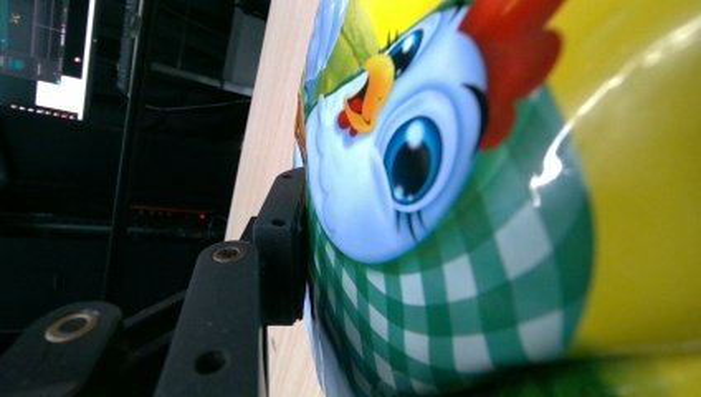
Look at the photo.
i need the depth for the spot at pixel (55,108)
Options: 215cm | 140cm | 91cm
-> 140cm
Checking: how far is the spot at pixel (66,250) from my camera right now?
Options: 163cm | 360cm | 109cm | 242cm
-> 163cm
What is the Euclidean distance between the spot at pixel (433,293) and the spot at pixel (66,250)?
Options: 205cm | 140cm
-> 205cm
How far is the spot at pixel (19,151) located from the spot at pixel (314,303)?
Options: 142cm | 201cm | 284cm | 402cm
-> 201cm
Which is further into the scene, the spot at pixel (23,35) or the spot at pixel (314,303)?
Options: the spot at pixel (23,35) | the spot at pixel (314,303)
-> the spot at pixel (23,35)
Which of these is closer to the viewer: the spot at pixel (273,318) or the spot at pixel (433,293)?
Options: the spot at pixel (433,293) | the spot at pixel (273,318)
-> the spot at pixel (433,293)
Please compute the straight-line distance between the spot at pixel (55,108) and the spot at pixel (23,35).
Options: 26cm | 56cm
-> 26cm
